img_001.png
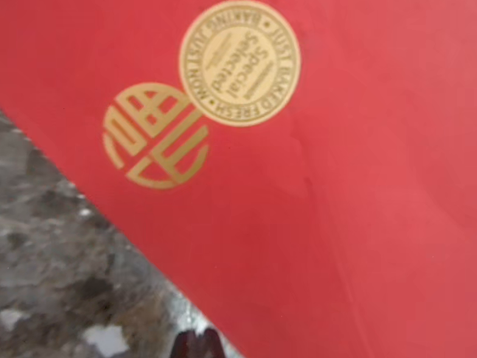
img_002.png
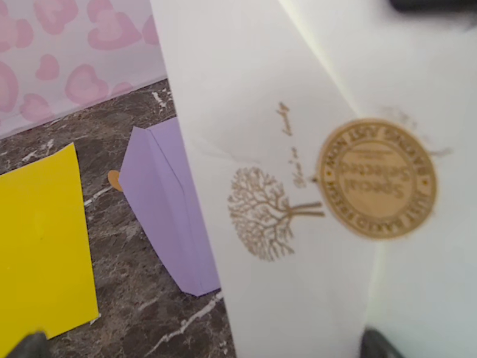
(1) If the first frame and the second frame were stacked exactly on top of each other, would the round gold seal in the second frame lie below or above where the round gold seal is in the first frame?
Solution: below
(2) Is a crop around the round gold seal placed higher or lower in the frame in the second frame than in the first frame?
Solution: lower
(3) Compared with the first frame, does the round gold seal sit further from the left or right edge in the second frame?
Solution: left
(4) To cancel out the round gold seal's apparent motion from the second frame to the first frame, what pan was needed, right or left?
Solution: left
